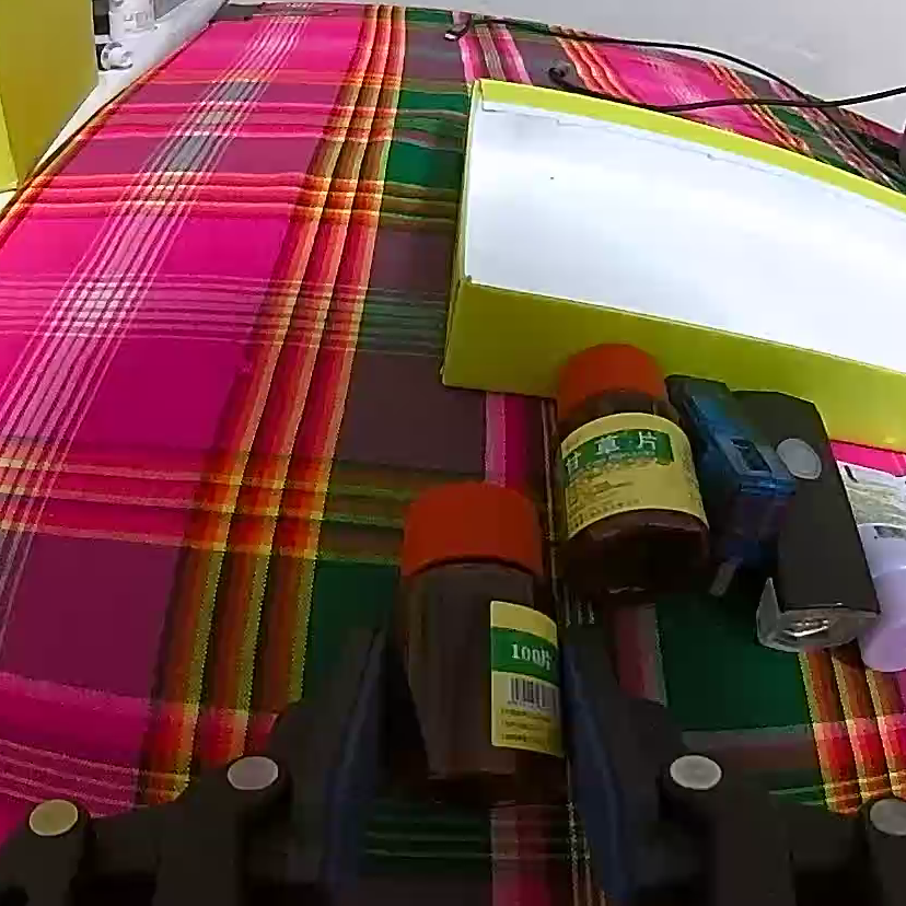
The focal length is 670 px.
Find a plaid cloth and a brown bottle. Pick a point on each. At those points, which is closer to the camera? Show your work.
Plaid cloth: at (112, 508), depth ≈ 14.3 cm
Brown bottle: at (477, 636), depth ≈ 10.4 cm
Comparison: 10.4 < 14.3
Closer: brown bottle
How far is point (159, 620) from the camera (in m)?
0.13
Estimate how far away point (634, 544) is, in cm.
12.8
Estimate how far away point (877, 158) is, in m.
0.41
